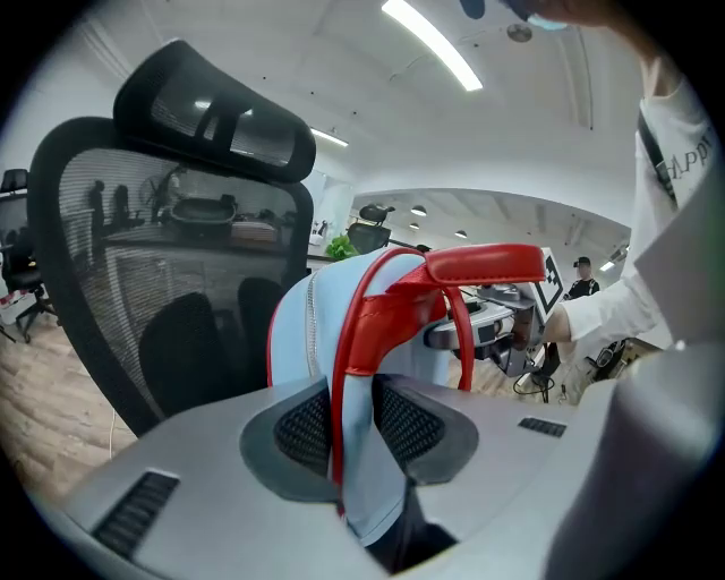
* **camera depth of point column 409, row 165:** 3.28 m
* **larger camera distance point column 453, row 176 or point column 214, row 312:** Point column 453, row 176
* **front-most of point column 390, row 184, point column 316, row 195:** Point column 390, row 184
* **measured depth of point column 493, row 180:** 1.98 m
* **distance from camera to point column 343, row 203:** 5.33 m
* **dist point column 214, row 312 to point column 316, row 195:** 5.23 m
